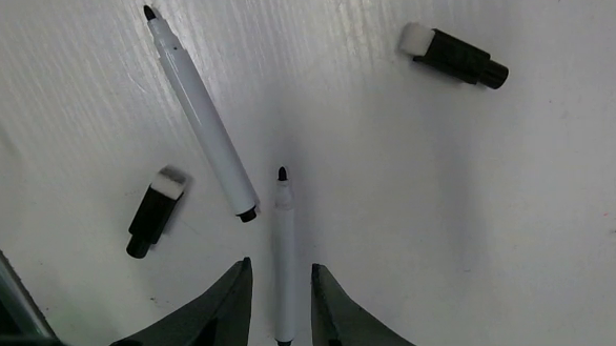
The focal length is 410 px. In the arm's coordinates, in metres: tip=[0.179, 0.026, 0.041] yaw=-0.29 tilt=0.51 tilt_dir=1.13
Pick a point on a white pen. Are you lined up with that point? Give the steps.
White pen: at (179, 67)
Spot straight below the gripper: (279, 232)
Gap right in the picture ≈ -0.037 m
Gap up in the picture ≈ 0.068 m
Picture right, in the arm's axes = (cos(yaw), sin(yaw)) = (cos(-0.29), sin(-0.29)) = (0.958, -0.286)
Picture up, in the arm's axes = (-sin(yaw), cos(yaw)) = (0.286, 0.958)
Move = gap right × picture right + gap up × picture up = -0.037 × (0.958, -0.286) + 0.068 × (0.286, 0.958) = (-0.016, 0.076) m
New position = tip + move = (0.179, 0.026) + (-0.016, 0.076) = (0.163, 0.102) m
Length of the move = √((-0.016)² + 0.076²) = 0.078 m
Lined up (within 0.02 m)? 0.078 ≥ 0.02, so no
